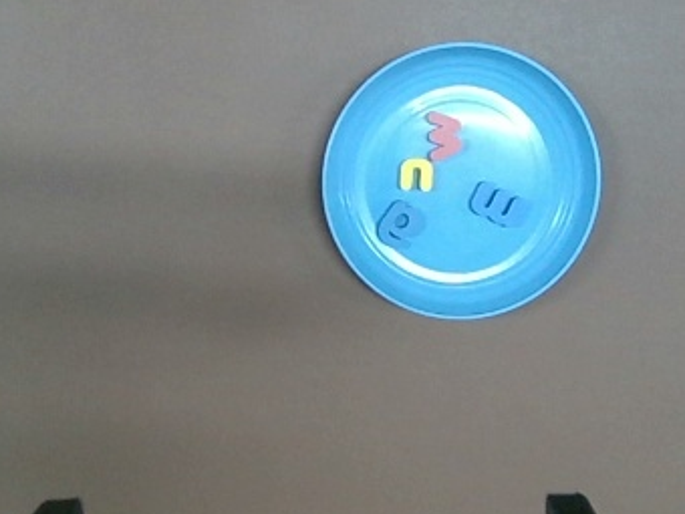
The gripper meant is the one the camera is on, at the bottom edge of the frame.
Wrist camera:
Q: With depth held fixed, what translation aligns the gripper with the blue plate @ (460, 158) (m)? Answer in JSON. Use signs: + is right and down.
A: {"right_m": 0.081, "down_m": -0.059}
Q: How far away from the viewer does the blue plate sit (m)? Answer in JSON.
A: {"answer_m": 0.568}
